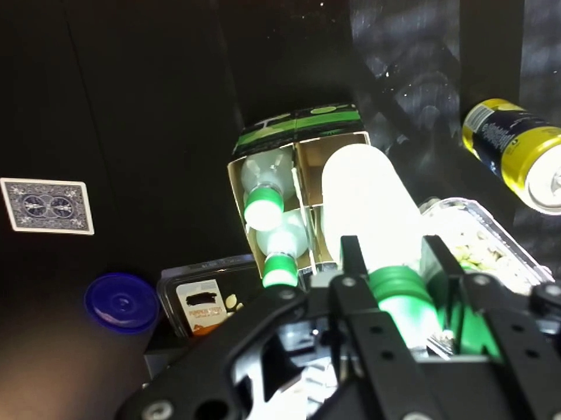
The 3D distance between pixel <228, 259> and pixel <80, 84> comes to 23.1 centimetres.
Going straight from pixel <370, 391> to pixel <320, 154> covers 26.5 centimetres.
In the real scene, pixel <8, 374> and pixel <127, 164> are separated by 37.1 centimetres, point to point.
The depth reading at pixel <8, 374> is 61.0 centimetres.
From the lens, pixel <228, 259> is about 49.7 centimetres away.
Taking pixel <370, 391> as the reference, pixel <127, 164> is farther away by 38.6 centimetres.
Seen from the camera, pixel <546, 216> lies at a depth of 44.4 centimetres.
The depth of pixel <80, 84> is 42.9 centimetres.
